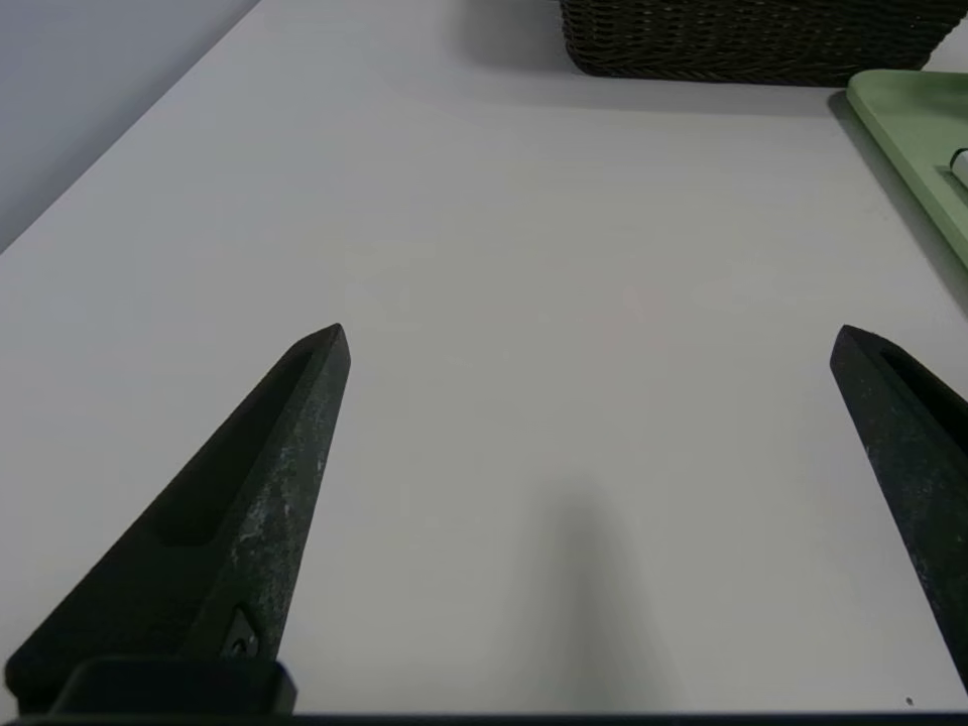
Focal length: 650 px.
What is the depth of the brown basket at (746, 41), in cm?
40.8
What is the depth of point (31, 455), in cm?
21.5
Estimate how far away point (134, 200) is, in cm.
31.8
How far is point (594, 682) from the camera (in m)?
0.169
